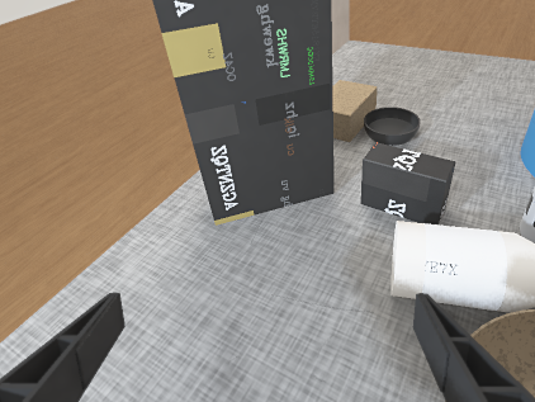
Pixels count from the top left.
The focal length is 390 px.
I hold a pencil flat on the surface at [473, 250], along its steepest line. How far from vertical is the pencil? About 74 degrees.
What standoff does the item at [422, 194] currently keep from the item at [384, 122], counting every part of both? About 5.6 centimetres.
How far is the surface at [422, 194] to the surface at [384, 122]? About 13.4 centimetres.
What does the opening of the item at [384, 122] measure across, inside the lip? About 4.7 centimetres.
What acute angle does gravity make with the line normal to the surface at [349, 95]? About 0 degrees.
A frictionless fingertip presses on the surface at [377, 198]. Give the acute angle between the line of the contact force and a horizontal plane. About 0 degrees.
